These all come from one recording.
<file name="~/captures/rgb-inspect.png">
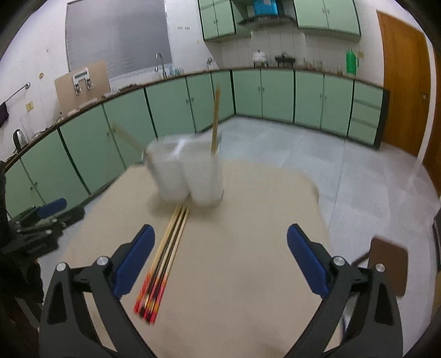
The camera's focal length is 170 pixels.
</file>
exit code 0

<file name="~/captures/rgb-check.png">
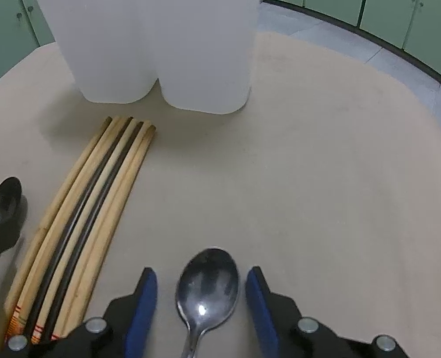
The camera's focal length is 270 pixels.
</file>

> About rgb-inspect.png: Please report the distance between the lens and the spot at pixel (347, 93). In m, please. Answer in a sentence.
Looking through the camera, the spot at pixel (347, 93) is about 1.26 meters away.
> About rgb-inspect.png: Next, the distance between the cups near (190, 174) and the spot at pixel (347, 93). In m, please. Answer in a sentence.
The spot at pixel (347, 93) lies at a distance from the cups near (190, 174) of about 1.96 meters.
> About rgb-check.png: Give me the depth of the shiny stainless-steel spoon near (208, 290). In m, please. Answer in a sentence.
The z-distance from the camera to the shiny stainless-steel spoon near (208, 290) is 0.11 meters.
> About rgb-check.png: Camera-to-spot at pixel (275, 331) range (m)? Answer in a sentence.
The camera's distance to the spot at pixel (275, 331) comes out to 0.07 meters.
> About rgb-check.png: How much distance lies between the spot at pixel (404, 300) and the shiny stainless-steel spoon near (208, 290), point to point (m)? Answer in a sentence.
Going straight from the spot at pixel (404, 300) to the shiny stainless-steel spoon near (208, 290) covers 0.11 meters.
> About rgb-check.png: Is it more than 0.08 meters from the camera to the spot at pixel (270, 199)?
Yes
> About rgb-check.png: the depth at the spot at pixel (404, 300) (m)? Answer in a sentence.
Measured from the camera, the spot at pixel (404, 300) is 0.11 meters away.
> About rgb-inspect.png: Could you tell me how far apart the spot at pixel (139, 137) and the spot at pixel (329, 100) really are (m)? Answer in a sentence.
The distance separating the spot at pixel (139, 137) and the spot at pixel (329, 100) is roughly 2.08 meters.
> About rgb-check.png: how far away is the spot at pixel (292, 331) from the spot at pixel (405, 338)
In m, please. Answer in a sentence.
The real-world distance between the spot at pixel (405, 338) and the spot at pixel (292, 331) is approximately 0.08 meters.
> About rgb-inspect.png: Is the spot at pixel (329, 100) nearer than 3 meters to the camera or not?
Yes
